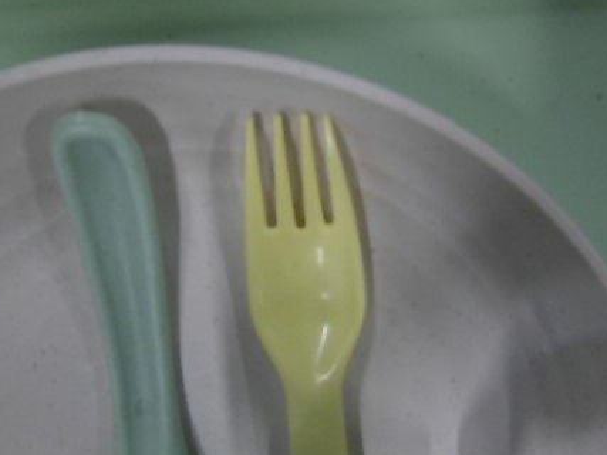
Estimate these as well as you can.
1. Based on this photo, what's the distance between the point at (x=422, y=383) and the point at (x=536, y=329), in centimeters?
Estimated: 2.9 centimeters.
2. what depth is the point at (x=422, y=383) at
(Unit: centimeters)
I'd say 15.3 centimeters.
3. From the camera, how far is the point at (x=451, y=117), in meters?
It's 0.146 meters away.
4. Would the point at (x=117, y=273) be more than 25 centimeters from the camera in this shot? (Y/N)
N
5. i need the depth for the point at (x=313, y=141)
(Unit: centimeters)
Looks like 13.6 centimeters.
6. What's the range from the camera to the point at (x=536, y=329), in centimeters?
Estimated at 15.0 centimeters.
